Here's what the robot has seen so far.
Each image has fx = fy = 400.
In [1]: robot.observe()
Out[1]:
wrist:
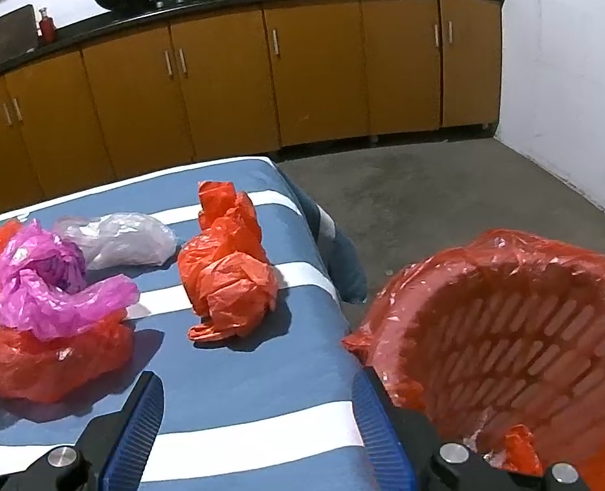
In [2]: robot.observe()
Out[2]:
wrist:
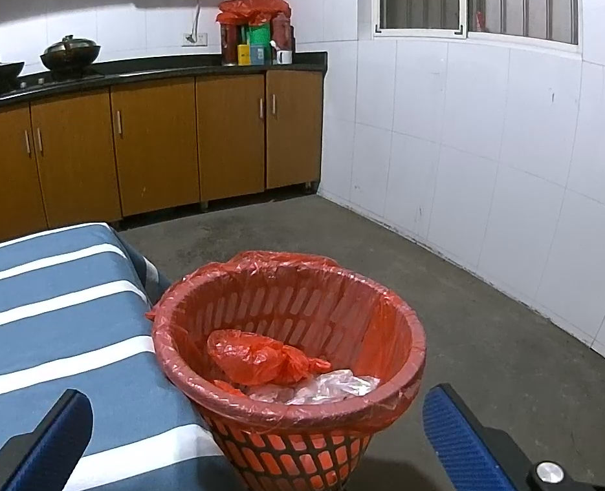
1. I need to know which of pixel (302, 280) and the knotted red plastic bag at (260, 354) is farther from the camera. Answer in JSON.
{"answer": "pixel (302, 280)"}
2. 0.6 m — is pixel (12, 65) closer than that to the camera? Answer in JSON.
{"answer": false}
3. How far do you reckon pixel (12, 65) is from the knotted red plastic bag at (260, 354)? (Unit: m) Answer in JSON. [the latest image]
{"answer_m": 1.923}
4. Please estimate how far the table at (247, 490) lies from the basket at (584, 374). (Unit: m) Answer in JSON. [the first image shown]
{"answer_m": 0.322}
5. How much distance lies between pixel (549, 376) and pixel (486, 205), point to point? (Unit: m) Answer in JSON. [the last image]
{"answer_m": 0.721}
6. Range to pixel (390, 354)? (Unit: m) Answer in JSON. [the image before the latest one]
{"answer_m": 0.214}
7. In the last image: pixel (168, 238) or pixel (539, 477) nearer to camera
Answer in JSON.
{"answer": "pixel (539, 477)"}
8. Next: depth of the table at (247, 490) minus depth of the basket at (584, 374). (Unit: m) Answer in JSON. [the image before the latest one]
{"answer_m": -0.134}
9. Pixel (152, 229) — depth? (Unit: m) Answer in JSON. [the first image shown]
{"answer_m": 0.307}
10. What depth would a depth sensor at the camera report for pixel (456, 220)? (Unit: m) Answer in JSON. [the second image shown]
{"answer_m": 1.640}
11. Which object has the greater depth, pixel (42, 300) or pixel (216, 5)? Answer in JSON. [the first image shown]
{"answer": "pixel (216, 5)"}
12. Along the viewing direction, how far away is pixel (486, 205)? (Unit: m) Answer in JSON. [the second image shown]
{"answer_m": 1.487}
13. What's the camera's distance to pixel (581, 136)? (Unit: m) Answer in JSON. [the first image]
{"answer_m": 1.325}
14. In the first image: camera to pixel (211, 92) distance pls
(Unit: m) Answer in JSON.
{"answer_m": 1.548}
